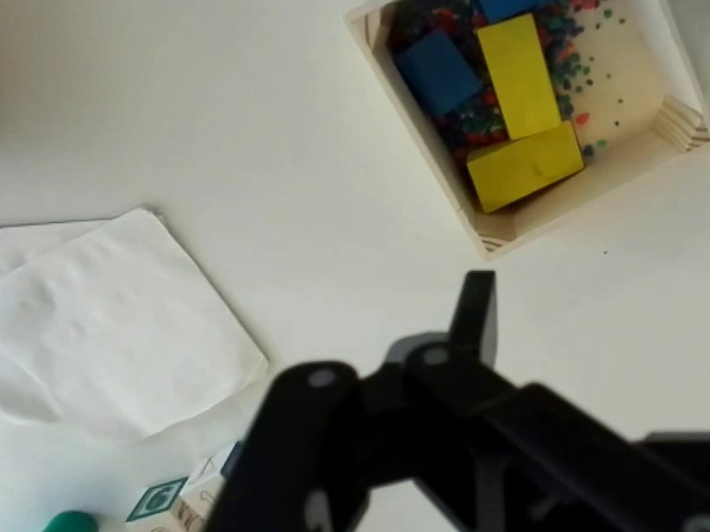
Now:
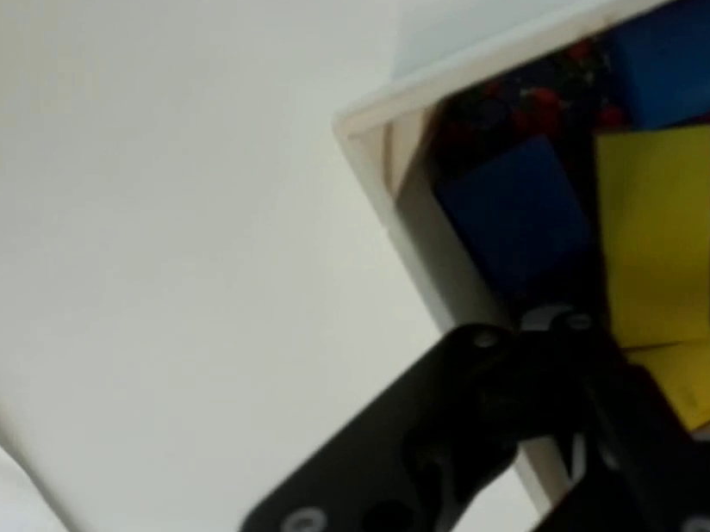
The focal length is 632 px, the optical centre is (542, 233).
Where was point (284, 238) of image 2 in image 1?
[317, 105]
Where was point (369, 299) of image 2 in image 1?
[365, 137]
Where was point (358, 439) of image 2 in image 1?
on the gripper
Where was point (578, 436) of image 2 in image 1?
on the gripper
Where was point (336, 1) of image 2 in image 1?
out of view
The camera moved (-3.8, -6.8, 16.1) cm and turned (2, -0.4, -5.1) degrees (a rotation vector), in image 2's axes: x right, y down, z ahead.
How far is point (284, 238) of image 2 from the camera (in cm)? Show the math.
Same point in image 1: (317, 105)
Lens distortion: small
With the camera's turn undone = (317, 105) rotated by (-2, 0.4, 5.1) degrees = (335, 109)
Disparity in y = 109 − 238 = -129 px
Pixels from centre = 109 − 233 = -124 px
Depth = (focal length × move down − pixels from centre × move ahead) ÷ disparity = (632 × (-6.8) − (-124) × 16.1) ÷ (-129) = (-4297.6 − (-1996.4)) ÷ (-129) = -2301.2 ÷ (-129) = 17.8 cm
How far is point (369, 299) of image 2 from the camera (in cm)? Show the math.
Same point in image 1: (365, 137)
Lens distortion: small
With the camera's turn undone = (365, 137) rotated by (-2, 0.4, 5.1) degrees = (379, 145)
Disparity in y = 145 − 299 = -154 px
Pixels from centre = 145 − 233 = -88 px
Depth = (focal length × move down − pixels from centre × move ahead) ÷ disparity = (632 × (-6.8) − (-88) × 16.1) ÷ (-154) = (-4297.6 − (-1416.8)) ÷ (-154) = -2880.8 ÷ (-154) = 18.7 cm
